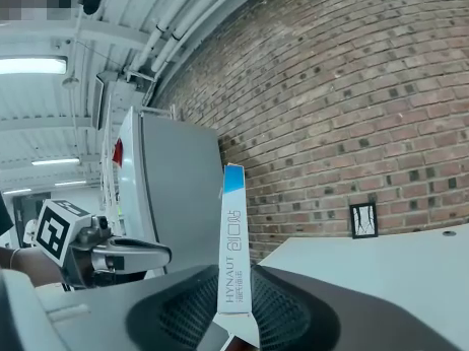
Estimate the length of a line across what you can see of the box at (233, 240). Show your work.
Actual size ≈ 2.1 cm
Edges: (220, 240), (248, 240)
Size in pixels = 248 - 220 = 28 px
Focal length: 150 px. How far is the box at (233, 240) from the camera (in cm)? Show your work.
Distance = focal length * actual size / size in pixels = 150 * 2.1 / 28 = 11.2 cm
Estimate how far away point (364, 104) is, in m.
0.49
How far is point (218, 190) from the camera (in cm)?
95.4
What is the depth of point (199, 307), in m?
0.08
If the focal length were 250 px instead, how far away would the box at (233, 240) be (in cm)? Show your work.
Distance = focal length * actual size / size in pixels = 250 * 2.1 / 28 = 18.8 cm
